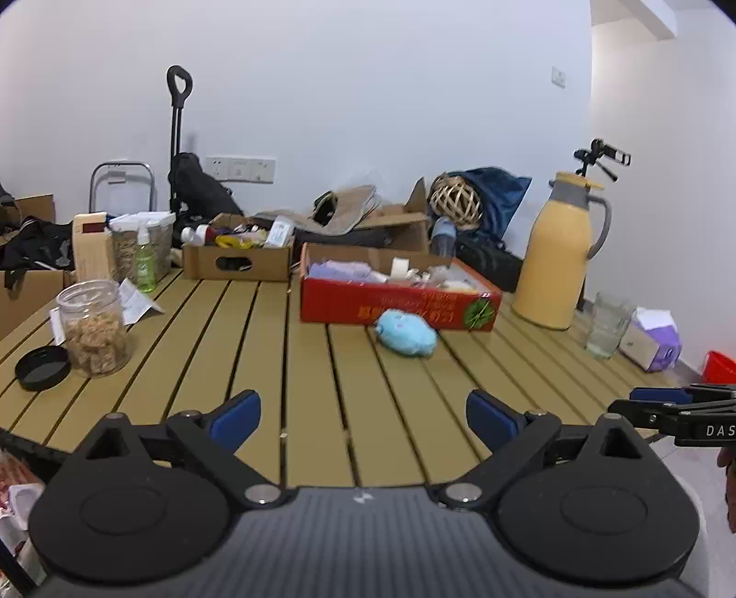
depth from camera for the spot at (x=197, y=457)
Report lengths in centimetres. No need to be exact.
Estimated at 7 cm.
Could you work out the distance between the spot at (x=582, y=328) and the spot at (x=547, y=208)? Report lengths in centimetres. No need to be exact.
I get 28 cm.
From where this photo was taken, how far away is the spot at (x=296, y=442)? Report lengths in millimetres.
The camera is 290 mm from the spot at (x=296, y=442).
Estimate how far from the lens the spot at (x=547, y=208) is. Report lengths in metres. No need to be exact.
Around 0.60 m.
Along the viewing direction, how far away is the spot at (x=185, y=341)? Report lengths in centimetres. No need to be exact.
Approximately 41 cm.
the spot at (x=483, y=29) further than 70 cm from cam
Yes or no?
Yes.
